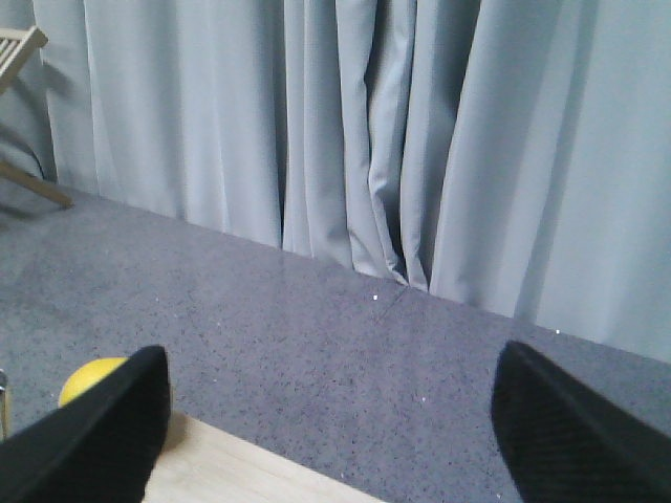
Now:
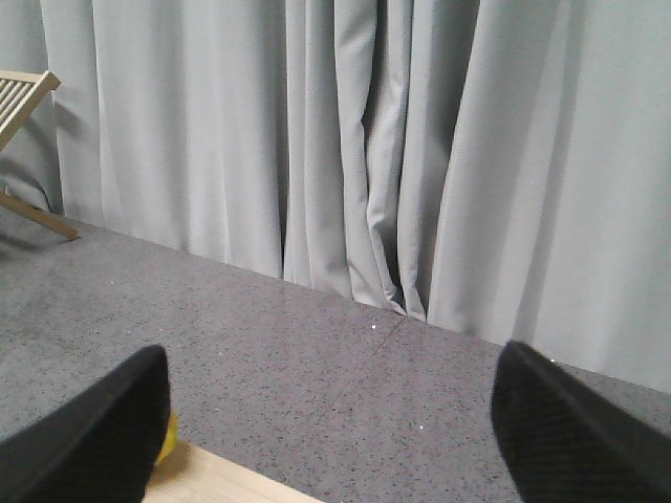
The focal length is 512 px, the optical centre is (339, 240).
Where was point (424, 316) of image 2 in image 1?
[426, 287]
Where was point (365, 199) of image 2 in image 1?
[367, 164]
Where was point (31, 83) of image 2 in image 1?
[18, 40]
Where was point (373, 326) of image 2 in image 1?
[374, 296]
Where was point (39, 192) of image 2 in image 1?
[31, 158]
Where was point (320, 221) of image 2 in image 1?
[320, 189]
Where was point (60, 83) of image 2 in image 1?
[47, 40]
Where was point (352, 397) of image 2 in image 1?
[353, 369]
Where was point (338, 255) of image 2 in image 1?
[338, 223]
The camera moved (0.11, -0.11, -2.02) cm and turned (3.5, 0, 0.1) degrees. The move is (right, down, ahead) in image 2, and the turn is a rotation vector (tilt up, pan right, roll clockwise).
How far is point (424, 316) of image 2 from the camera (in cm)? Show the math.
Match in image 1: (426, 287)
Lens distortion: small
Corrected for the turn = (426, 287) rotated by (-3.5, 0, -0.1) degrees = (427, 319)
Disparity in x = 427 - 424 = 3 px, too small to triangulate
Depth: about 68.3 cm
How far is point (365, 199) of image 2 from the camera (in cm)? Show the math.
Match in image 1: (367, 164)
Lens distortion: small
Corrected for the turn = (367, 164) rotated by (-3.5, 0, -0.1) degrees = (367, 196)
Disparity in y = 196 - 199 = -3 px, too small to triangulate
Depth: about 64.8 cm
